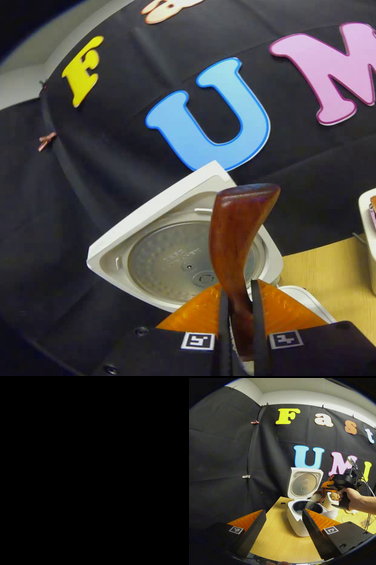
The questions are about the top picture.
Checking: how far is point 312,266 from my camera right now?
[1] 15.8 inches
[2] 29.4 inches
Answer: [1]
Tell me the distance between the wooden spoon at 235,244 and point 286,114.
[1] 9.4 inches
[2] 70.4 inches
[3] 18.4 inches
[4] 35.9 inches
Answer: [3]
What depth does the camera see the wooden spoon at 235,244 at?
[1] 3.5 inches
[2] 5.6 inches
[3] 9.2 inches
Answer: [1]
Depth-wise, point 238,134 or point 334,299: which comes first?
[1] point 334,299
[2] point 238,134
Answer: [1]
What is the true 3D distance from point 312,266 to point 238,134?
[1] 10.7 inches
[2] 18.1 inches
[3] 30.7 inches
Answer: [2]
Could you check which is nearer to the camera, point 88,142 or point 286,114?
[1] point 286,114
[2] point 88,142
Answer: [1]
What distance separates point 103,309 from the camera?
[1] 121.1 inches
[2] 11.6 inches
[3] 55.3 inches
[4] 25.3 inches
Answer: [4]
